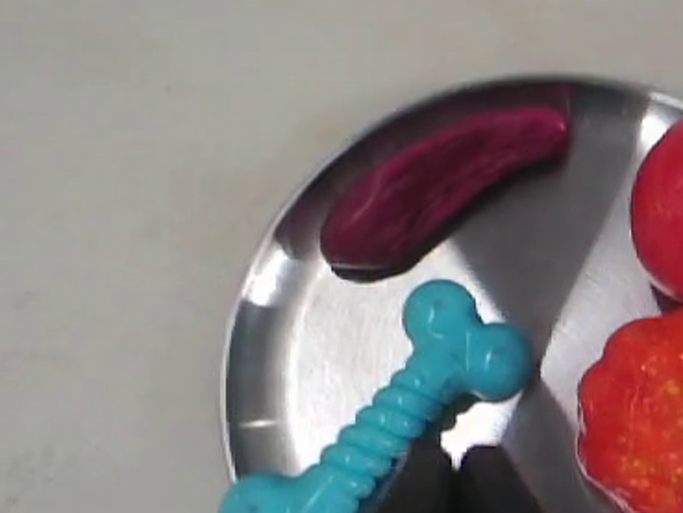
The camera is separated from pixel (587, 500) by 14.0 inches.
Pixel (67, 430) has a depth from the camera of 16.6 inches.
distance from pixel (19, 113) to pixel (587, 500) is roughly 13.3 inches
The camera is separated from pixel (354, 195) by 15.0 inches.
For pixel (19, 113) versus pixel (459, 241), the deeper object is pixel (19, 113).
